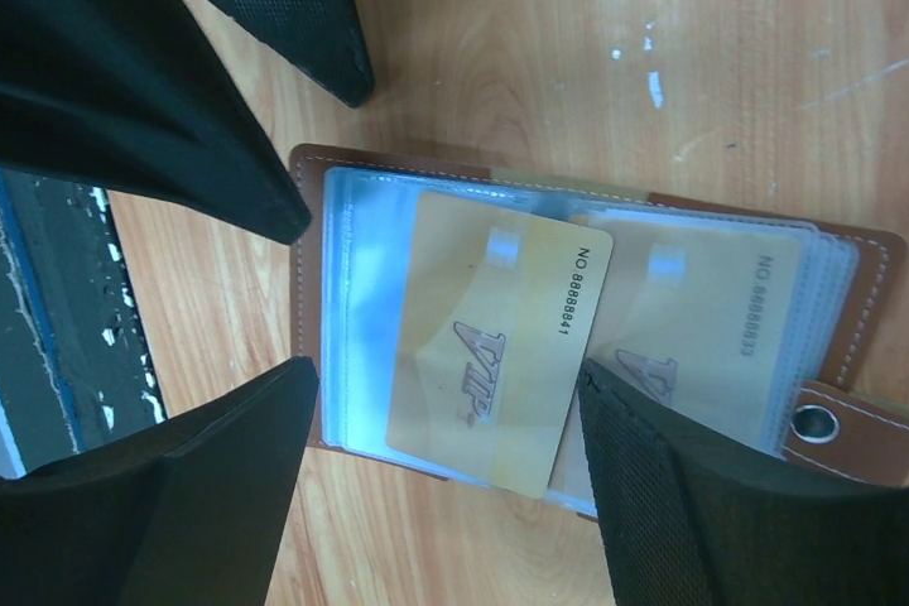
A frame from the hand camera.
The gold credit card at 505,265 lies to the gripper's right.
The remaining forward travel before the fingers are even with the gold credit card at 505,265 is 2.1 cm.
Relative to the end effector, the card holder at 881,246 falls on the right.
